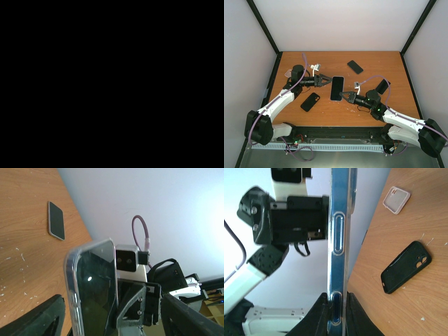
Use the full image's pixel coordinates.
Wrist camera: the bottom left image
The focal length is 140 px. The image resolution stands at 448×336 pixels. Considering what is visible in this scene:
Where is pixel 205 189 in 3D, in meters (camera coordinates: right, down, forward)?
(0.417, -0.281, 0.601)

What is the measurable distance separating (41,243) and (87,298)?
35.8 centimetres

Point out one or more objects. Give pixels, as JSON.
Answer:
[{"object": "clear transparent phone case", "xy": [72, 283]}]

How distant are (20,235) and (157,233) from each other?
1.959ft

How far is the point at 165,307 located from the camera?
0.088 metres

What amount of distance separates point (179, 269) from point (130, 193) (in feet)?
1.657

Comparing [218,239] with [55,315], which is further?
[218,239]

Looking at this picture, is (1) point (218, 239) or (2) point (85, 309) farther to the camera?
(1) point (218, 239)

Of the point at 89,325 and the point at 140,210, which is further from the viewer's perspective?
the point at 140,210

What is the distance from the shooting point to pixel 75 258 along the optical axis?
97 millimetres

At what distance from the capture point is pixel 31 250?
0.370 metres

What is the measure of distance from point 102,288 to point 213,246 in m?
0.750

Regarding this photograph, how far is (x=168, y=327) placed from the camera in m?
0.084

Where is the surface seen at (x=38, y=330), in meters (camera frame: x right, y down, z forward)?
(-0.035, 0.038, 0.065)

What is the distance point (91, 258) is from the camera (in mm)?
115

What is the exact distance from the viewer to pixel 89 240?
28.32 inches

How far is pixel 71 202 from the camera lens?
0.678 m

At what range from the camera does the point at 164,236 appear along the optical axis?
708 mm
